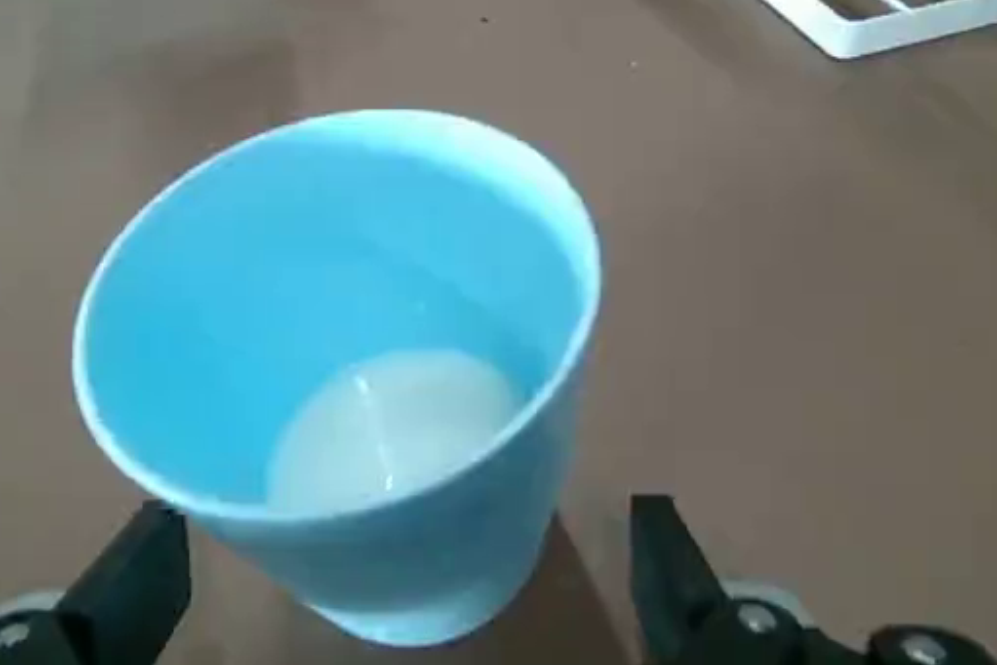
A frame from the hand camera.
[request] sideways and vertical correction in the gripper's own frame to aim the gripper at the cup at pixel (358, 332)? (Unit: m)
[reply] Left 0.013 metres, then up 0.033 metres.
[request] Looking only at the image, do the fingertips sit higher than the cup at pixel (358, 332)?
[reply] No.
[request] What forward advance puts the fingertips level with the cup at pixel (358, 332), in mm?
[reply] 12 millimetres.
